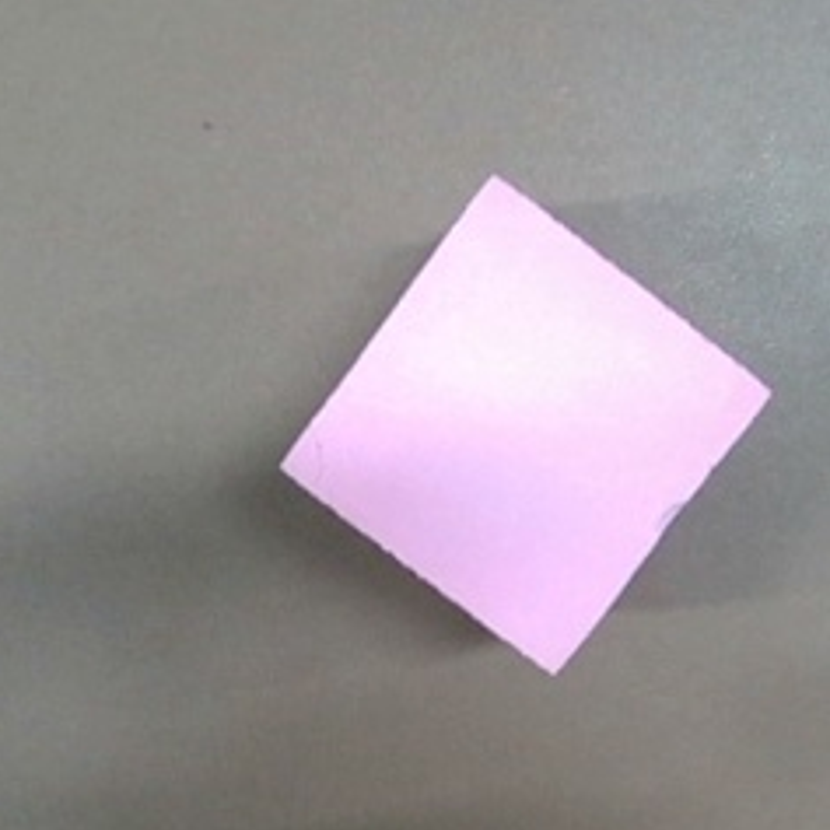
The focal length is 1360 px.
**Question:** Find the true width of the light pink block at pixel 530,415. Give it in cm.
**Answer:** 5.9

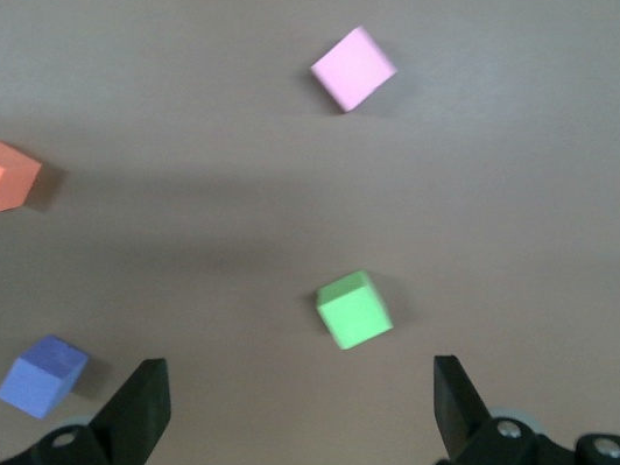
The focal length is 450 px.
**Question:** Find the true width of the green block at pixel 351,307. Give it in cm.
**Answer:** 6.7

